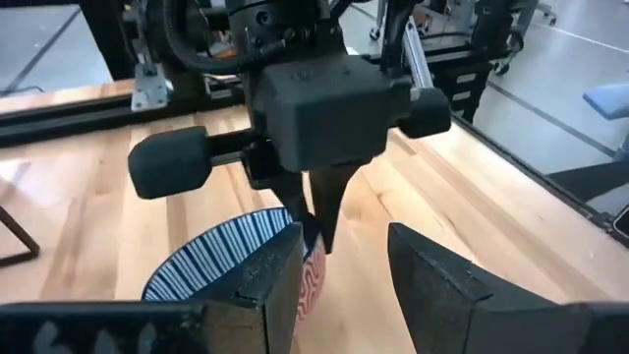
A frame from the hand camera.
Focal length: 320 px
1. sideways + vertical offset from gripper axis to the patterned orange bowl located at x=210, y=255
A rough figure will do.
Left 9 centimetres, down 7 centimetres.
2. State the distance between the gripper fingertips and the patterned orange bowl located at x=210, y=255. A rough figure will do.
15 centimetres.
